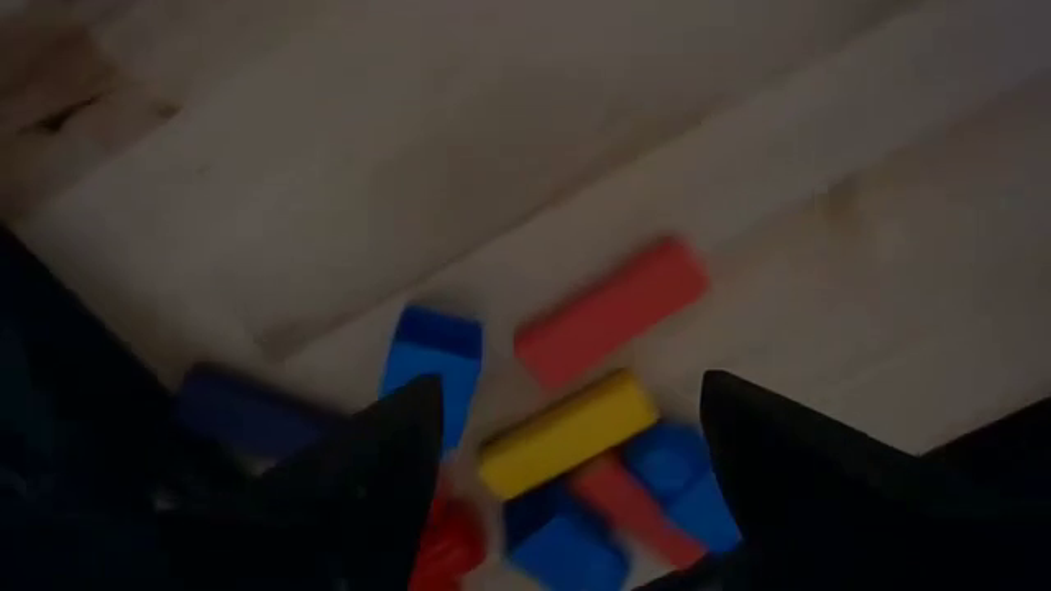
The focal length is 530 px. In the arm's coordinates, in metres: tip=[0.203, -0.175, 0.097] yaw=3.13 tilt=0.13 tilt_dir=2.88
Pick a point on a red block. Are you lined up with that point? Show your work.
Red block: pixel (659, 284)
Where the gripper would land: (522, 250)
Gap right in the image ≈ 0.049 m
Gap up in the image ≈ -0.010 m
Image right, in the arm's axes = (cos(yaw), sin(yaw)) = (cos(3.13), sin(3.13)) = (-1.000, 0.012)
Image up, in the arm's axes = (-sin(yaw), cos(yaw)) = (-0.012, -1.000)
Move = gap right × image right + gap up × image up = 0.049 × (-1.000, 0.012) + (-0.010) × (-0.012, -1.000) = (-0.049, 0.011) m
Target = tip + move = (0.203, -0.175) + (-0.049, 0.011) = (0.154, -0.164) m
Distance to move = √((-0.049)² + 0.011²) = 0.050 m
Lined up (within 0.02 m)? 0.050 ≥ 0.02, so no
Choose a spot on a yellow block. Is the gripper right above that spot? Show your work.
Yellow block: pixel (608, 411)
Where the gripper would land: (522, 250)
Gap right in the image ≈ 0.032 m
Gap up in the image ≈ -0.064 m
Image right, in the arm's axes = (cos(yaw), sin(yaw)) = (cos(3.13), sin(3.13)) = (-1.000, 0.012)
Image up, in the arm's axes = (-sin(yaw), cos(yaw)) = (-0.012, -1.000)
Move = gap right × image right + gap up × image up = 0.032 × (-1.000, 0.012) + (-0.064) × (-0.012, -1.000) = (-0.031, 0.064) m
Target = tip + move = (0.203, -0.175) + (-0.031, 0.064) = (0.172, -0.111) m
Distance to move = √((-0.031)² + 0.064²) = 0.071 m
Lined up (within 0.02 m)? 0.071 ≥ 0.02, so no
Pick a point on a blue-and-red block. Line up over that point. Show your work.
Blue-and-red block: pixel (665, 453)
Where the gripper would land: (522, 250)
Gap right in the image ≈ 0.055 m
Gap up in the image ≈ -0.081 m
Image right, in the arm's axes = (cos(yaw), sin(yaw)) = (cos(3.13), sin(3.13)) = (-1.000, 0.012)
Image up, in the arm's axes = (-sin(yaw), cos(yaw)) = (-0.012, -1.000)
Move = gap right × image right + gap up × image up = 0.055 × (-1.000, 0.012) + (-0.081) × (-0.012, -1.000) = (-0.054, 0.082) m
Target = tip + move = (0.203, -0.175) + (-0.054, 0.082) = (0.149, -0.093) m
Distance to move = √((-0.054)² + 0.082²) = 0.098 m
Lined up before the move (within 0.02 m)? 0.098 ≥ 0.02, so no
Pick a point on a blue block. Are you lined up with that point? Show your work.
Blue block: pixel (436, 347)
Where the gripper would land: (522, 250)
Gap right in the image ≈ -0.034 m
Gap up in the image ≈ -0.025 m
Image right, in the arm's axes = (cos(yaw), sin(yaw)) = (cos(3.13), sin(3.13)) = (-1.000, 0.012)
Image up, in the arm's axes = (-sin(yaw), cos(yaw)) = (-0.012, -1.000)
Move = gap right × image right + gap up × image up = -0.034 × (-1.000, 0.012) + (-0.025) × (-0.012, -1.000) = (0.034, 0.025) m
Target = tip + move = (0.203, -0.175) + (0.034, 0.025) = (0.237, -0.150) m
Distance to move = √(0.034² + 0.025²) = 0.042 m
Lined up (within 0.02 m)? 0.042 ≥ 0.02, so no
